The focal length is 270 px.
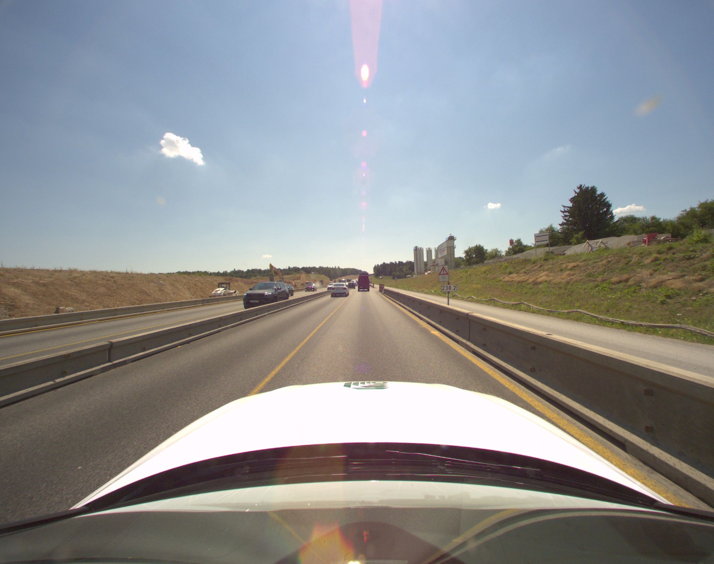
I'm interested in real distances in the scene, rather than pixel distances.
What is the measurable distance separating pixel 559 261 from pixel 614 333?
18.1 metres

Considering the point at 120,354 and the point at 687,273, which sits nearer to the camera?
the point at 120,354

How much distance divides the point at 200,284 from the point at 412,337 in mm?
71182

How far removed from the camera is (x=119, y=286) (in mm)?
43401

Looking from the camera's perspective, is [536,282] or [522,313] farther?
[536,282]

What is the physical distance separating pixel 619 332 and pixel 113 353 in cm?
1230

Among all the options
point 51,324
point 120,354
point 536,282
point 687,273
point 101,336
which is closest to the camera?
point 120,354

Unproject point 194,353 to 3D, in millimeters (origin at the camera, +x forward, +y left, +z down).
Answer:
(5949, 3729, 1604)

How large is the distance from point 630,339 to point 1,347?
16.0 meters

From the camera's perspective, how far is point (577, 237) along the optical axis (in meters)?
72.3

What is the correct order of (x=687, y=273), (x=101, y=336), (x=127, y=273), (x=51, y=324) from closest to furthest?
(x=101, y=336) < (x=51, y=324) < (x=687, y=273) < (x=127, y=273)

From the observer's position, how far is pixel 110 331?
9.11m

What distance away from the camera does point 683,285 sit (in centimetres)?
1151

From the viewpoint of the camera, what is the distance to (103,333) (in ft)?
29.0

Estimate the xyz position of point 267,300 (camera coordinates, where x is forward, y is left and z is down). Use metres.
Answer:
(15.89, 5.64, 1.14)

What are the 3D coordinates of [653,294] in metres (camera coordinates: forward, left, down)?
(11.86, -12.94, 0.61)

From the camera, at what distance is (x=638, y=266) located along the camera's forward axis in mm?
14670

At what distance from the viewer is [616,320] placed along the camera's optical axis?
9.23 meters

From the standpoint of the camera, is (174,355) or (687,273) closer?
(174,355)

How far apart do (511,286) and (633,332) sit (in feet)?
54.3

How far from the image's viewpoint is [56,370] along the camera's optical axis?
13.4ft

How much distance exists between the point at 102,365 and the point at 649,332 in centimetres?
1347

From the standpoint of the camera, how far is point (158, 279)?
54348 mm
